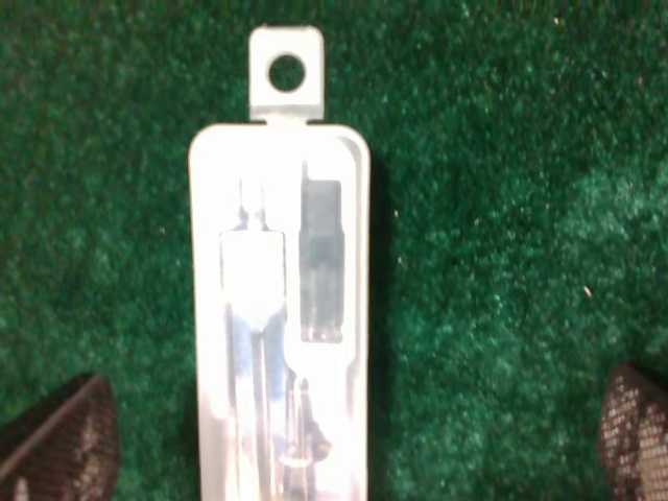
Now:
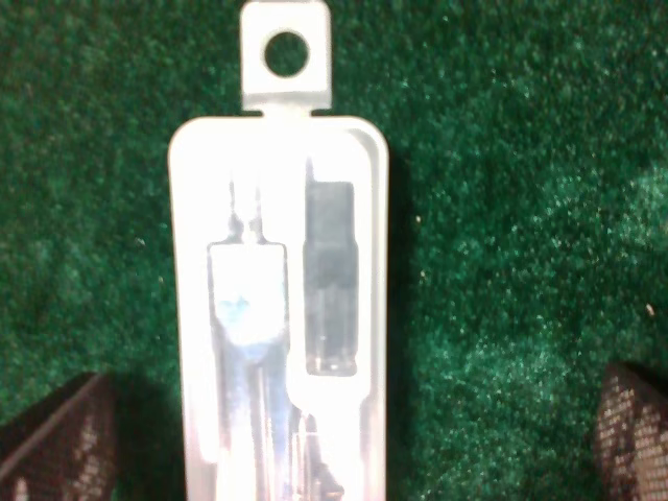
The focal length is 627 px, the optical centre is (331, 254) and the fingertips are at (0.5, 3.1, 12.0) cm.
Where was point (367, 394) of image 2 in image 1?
[352, 359]
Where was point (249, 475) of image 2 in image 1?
[252, 430]
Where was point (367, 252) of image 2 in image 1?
[352, 239]
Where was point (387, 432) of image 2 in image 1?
[368, 393]
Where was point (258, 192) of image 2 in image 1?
[262, 188]
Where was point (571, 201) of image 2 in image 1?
[523, 200]
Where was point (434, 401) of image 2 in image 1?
[410, 370]
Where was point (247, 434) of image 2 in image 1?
[250, 393]
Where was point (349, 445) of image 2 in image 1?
[336, 402]
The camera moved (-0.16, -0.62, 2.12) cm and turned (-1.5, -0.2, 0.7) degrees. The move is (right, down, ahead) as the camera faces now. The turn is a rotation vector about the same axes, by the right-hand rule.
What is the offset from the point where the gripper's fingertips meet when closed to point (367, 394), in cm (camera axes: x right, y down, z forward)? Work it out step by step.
Match in image 1: (352, 359)
Lens distortion: small
Without the rotation = (352, 359) rotated by (1.5, 0.2, -0.7) degrees = (355, 342)
Shift in y = 342 − 394 = -52 px
Pixels from centre = 342 − 254 = 88 px
Depth = (focal length × move down − pixels from centre × move ahead) / shift = (627 × (-0.62) − 88 × 2.12) / (-52) = (-388.74 − 186.56) / (-52) = -575.3 / (-52) = 11.1 cm
Right of the camera = (x − centre x) × depth / focal length = (367 − 331) × 11.1 / 627 = 0.6 cm
Down from the camera = (y − centre y) × depth / focal length = (394 − 254) × 11.1 / 627 = 2.5 cm
Offset = (right, down, depth) − fingertips = (0.6, 2.5, 11.1) − (0.5, 3.1, 12.0) = (0.1, -0.6, -0.9) cm
Between the fingers? yes
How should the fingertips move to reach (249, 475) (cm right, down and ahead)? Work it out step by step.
Match in image 1: (252, 430)
Lens distortion: small
Without the rotation = (252, 430) rotated by (1.5, 0.2, -0.7) degrees = (257, 413)
Shift in y = 413 − 475 = -62 px
Pixels from centre = 413 − 254 = 159 px
Depth = (focal length × move down − pixels from centre × move ahead) / shift = (627 × (-0.62) − 159 × 2.12) / (-62) = (-388.74 − 337.08) / (-62) = -725.82 / (-62) = 11.7 cm
Right of the camera = (x − centre x) × depth / focal length = (249 − 331) × 11.7 / 627 = -1.5 cm
Down from the camera = (y − centre y) × depth / focal length = (475 − 254) × 11.7 / 627 = 4.1 cm
Offset = (right, down, depth) − fingertips = (-1.5, 4.1, 11.7) − (0.5, 3.1, 12.0) = (-2.0, 1.0, -0.3) cm
Between the fingers? yes
